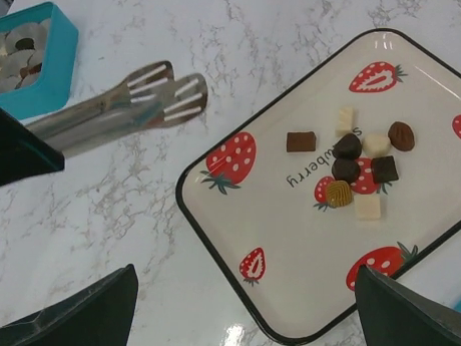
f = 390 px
If the left and right halves of the photo were swapped, would the chocolate @ [345, 170] end up in the right half?
no
Splitting the image down the middle and listing items per half, on which half's list, left or right, does the chocolate @ [345, 170] appear?
right
